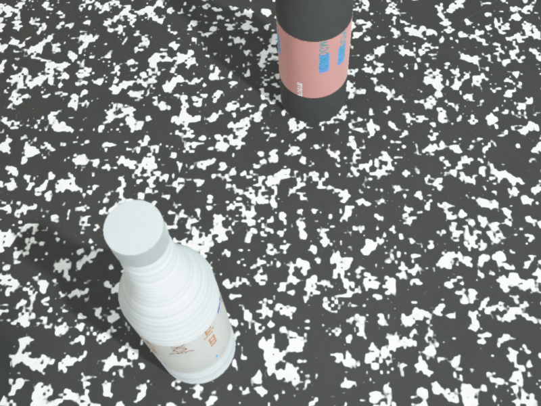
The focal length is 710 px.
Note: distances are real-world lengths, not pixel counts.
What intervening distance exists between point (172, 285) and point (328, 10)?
0.791ft

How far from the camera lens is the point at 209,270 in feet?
1.421

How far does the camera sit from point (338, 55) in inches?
22.24

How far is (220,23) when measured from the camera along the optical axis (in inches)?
27.49

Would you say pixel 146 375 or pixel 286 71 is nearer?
pixel 146 375

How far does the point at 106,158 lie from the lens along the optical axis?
2.090ft

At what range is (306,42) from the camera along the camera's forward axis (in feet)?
1.775

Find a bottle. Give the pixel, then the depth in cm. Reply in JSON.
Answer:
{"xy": [169, 295], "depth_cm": 39.7}

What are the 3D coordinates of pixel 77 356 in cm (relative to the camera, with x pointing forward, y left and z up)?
(55.9, 15.2, -12.1)

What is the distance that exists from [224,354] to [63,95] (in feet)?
1.005

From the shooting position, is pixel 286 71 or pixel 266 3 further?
pixel 266 3

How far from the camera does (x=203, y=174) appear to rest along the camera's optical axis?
0.625 metres

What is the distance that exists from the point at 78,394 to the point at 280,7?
333 mm

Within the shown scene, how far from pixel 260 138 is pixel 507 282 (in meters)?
0.244

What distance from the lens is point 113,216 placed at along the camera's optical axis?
35.4cm

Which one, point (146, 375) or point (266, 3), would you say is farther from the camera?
point (266, 3)

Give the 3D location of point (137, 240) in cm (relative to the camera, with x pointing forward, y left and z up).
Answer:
(34.7, 6.5, -1.8)

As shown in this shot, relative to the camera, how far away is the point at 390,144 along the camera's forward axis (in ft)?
2.066
